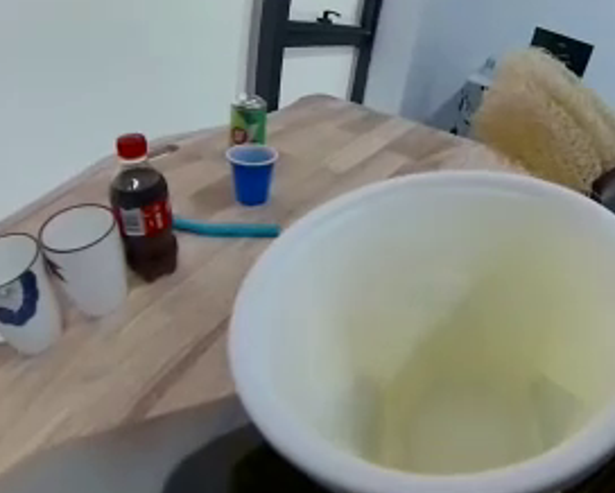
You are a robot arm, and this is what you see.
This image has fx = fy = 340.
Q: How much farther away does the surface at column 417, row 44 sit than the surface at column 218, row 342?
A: 1.441 m.
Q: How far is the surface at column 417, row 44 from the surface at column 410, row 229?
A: 2.191 m.
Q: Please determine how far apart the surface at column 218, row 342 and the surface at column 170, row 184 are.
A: 0.332 m.
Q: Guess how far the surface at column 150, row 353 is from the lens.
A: 0.344 m.
